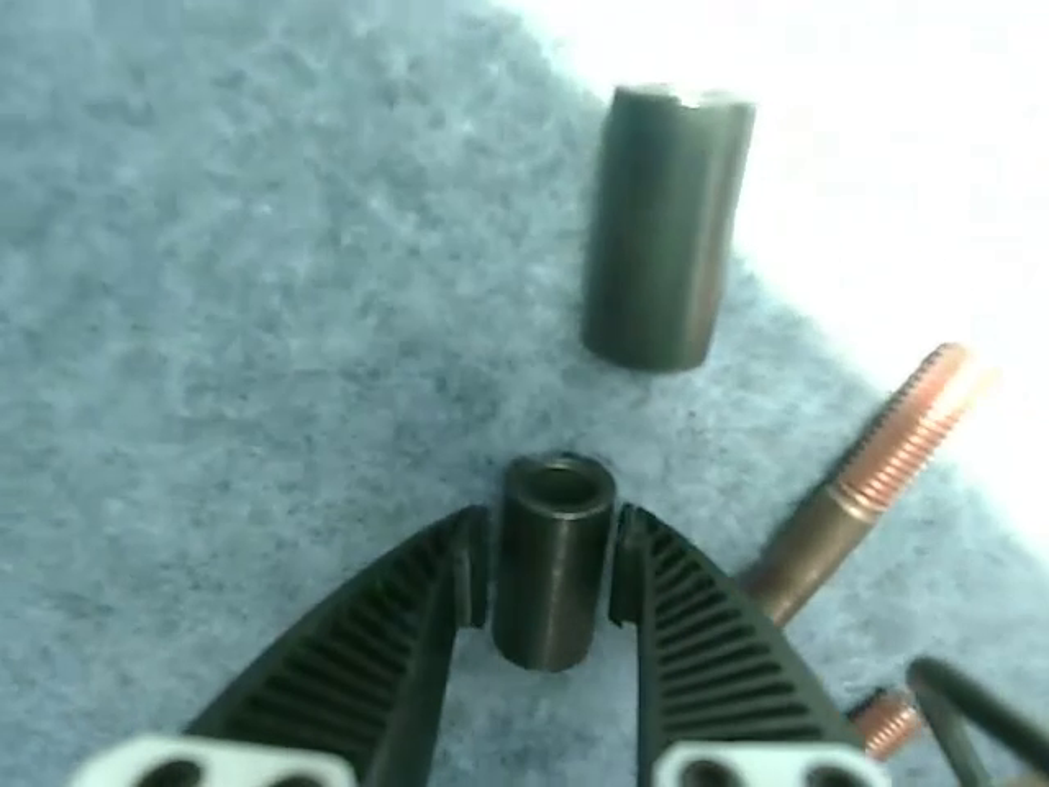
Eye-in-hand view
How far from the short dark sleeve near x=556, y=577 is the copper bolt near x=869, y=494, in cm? 5.0 centimetres
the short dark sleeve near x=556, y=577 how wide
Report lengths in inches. 0.7 inches
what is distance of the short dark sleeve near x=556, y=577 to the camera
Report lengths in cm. 11.3 centimetres
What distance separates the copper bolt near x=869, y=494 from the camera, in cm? 11.5 centimetres
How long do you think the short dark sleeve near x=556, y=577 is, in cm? 3.7 centimetres
